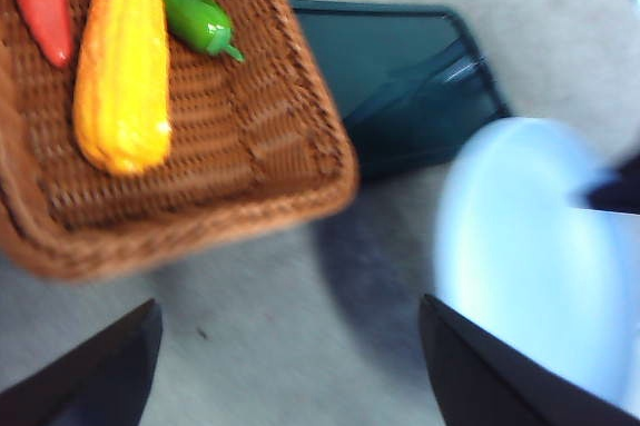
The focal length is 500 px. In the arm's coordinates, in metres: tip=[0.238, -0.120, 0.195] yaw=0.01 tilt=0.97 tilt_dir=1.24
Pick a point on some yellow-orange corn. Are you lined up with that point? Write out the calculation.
Yellow-orange corn: pixel (121, 125)
Spot straight below the gripper: (141, 404)
Error right in the image ≈ -0.042 m
Error up in the image ≈ 0.121 m
Image right, in the arm's axes = (cos(yaw), sin(yaw)) = (cos(0.01), sin(0.01)) = (1.000, 0.010)
Image up, in the arm's axes = (-sin(yaw), cos(yaw)) = (-0.010, 1.000)
Move = error right * image right + error up * image up = -0.042 * (1.000, 0.010) + 0.121 * (-0.010, 1.000) = (-0.043, 0.121) m
Goal = tip + move = (0.238, -0.120) + (-0.043, 0.121) = (0.195, 0.001) m
Distance to move = sqrt((-0.043)^2 + 0.121^2) = 0.128 m
Lined up (within 0.02 m)? 0.128 >= 0.02, so no
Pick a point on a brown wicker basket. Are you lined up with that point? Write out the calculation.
Brown wicker basket: pixel (263, 161)
Spot straight below the gripper: (141, 404)
Error right in the image ≈ 0.052 m
Error up in the image ≈ 0.149 m
Image right, in the arm's axes = (cos(yaw), sin(yaw)) = (cos(0.01), sin(0.01)) = (1.000, 0.010)
Image up, in the arm's axes = (-sin(yaw), cos(yaw)) = (-0.010, 1.000)
Move = error right * image right + error up * image up = 0.052 * (1.000, 0.010) + 0.149 * (-0.010, 1.000) = (0.051, 0.150) m
Goal = tip + move = (0.238, -0.120) + (0.051, 0.150) = (0.289, 0.030) m
Distance to move = sqrt(0.051^2 + 0.150^2) = 0.158 m
Lined up (within 0.02 m)? 0.158 >= 0.02, so no
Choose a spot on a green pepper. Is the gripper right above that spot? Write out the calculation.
Green pepper: pixel (198, 21)
Spot straight below the gripper: (141, 404)
Error right in the image ≈ -0.009 m, after correcting for the viewing angle (in raw pixels, the point is right of the landing spot)
Error up in the image ≈ 0.220 m
Image right, in the arm's axes = (cos(yaw), sin(yaw)) = (cos(0.01), sin(0.01)) = (1.000, 0.010)
Image up, in the arm's axes = (-sin(yaw), cos(yaw)) = (-0.010, 1.000)
Move = error right * image right + error up * image up = -0.009 * (1.000, 0.010) + 0.220 * (-0.010, 1.000) = (-0.011, 0.220) m
Goal = tip + move = (0.238, -0.120) + (-0.011, 0.220) = (0.227, 0.100) m
Distance to move = sqrt((-0.011)^2 + 0.220^2) = 0.220 m
Lined up (within 0.02 m)? 0.220 >= 0.02, so no
